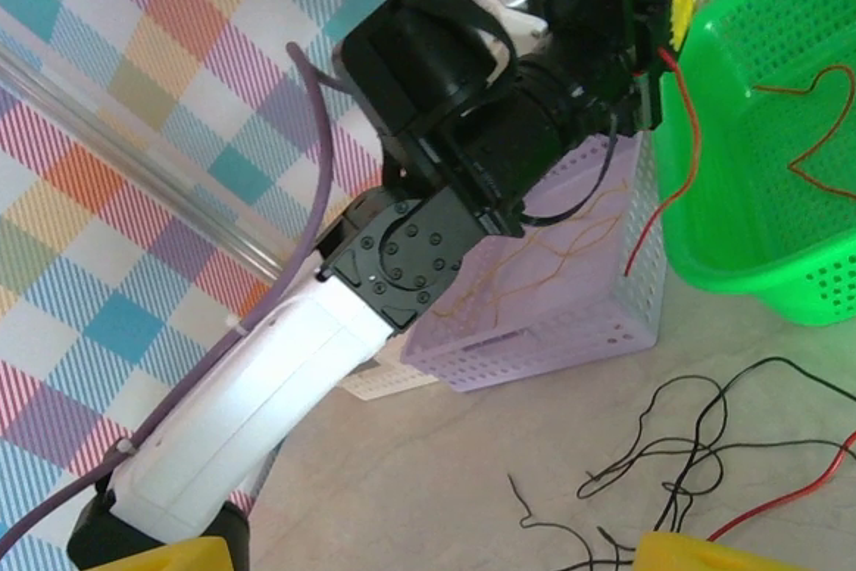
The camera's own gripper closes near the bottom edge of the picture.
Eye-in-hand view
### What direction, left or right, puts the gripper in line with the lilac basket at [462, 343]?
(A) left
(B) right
B

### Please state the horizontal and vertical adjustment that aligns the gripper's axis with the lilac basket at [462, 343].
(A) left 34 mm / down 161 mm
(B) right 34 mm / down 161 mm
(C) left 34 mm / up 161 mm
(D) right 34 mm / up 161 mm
B

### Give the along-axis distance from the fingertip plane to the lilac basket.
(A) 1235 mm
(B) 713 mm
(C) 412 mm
C

